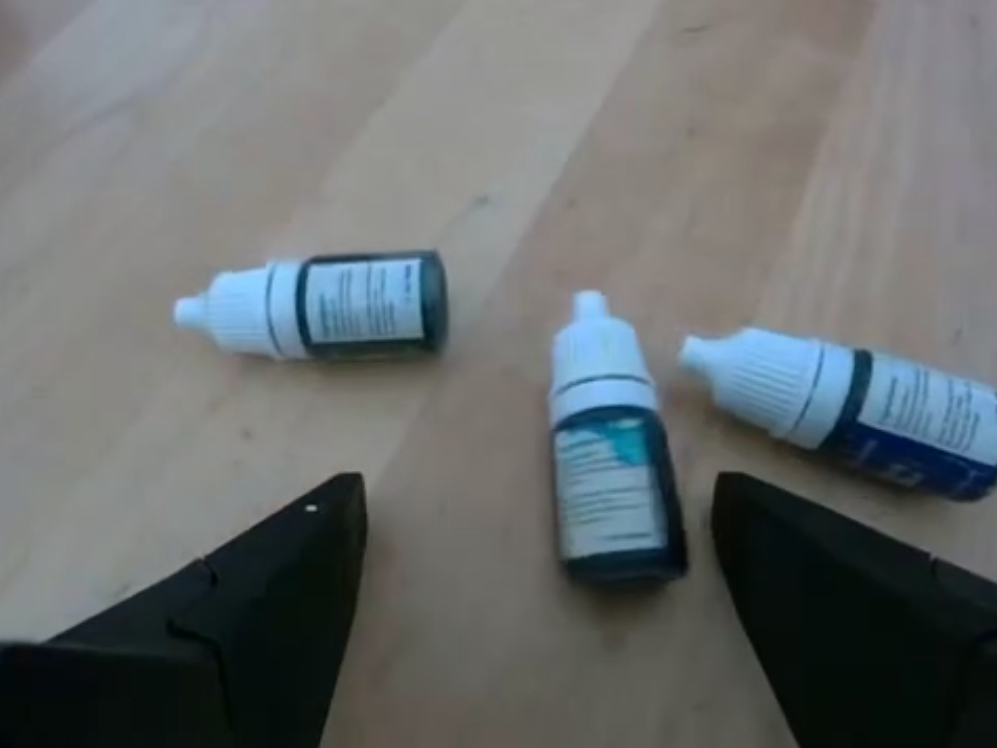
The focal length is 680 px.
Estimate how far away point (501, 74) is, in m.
0.16
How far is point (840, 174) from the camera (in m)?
0.14
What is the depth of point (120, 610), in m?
0.06
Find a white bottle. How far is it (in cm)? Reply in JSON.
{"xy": [916, 424], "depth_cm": 10.0}
